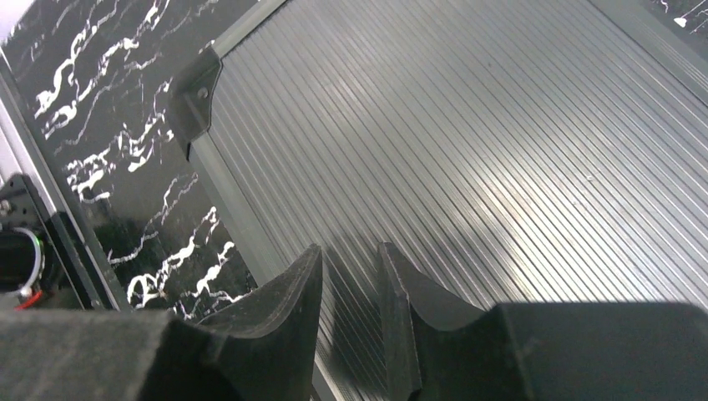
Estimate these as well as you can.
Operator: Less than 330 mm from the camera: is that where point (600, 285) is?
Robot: Yes.
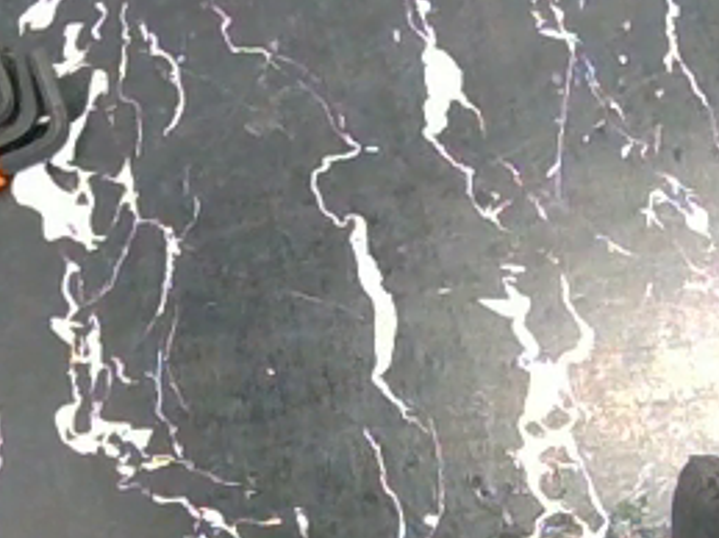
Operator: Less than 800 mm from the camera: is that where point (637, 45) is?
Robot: Yes.
